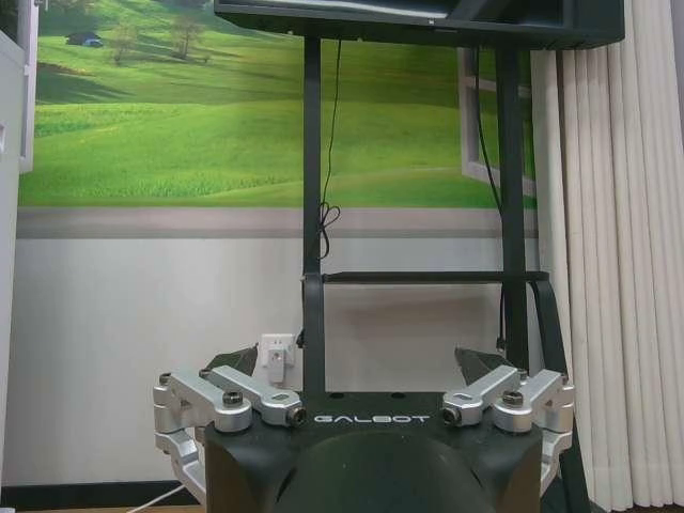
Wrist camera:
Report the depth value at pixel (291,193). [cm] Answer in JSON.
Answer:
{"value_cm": 112.8}
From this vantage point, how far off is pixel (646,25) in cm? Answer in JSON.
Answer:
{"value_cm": 108.4}
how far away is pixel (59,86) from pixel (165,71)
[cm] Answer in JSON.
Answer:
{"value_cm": 27.8}
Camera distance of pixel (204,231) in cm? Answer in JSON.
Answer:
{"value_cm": 110.5}
